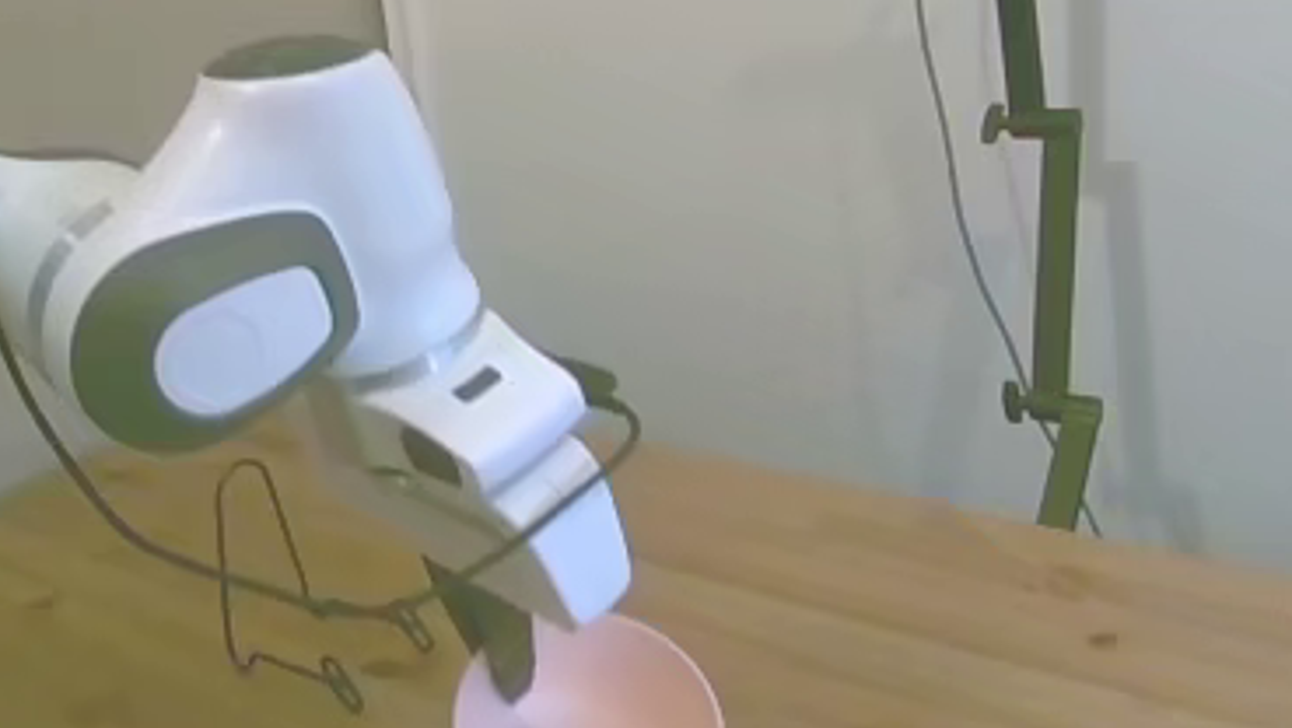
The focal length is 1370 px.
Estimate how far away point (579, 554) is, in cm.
55.9
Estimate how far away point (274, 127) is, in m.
0.515
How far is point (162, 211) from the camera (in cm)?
50.1
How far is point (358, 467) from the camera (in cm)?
65.6
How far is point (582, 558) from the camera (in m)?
0.561
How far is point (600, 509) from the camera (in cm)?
56.5
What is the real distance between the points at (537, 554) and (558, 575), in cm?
1.3
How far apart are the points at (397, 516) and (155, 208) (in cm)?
22.0
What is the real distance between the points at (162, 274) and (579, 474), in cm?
18.9
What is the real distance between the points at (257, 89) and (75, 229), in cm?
8.7
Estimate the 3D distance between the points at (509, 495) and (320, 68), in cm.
18.4
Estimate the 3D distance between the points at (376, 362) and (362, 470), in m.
0.114
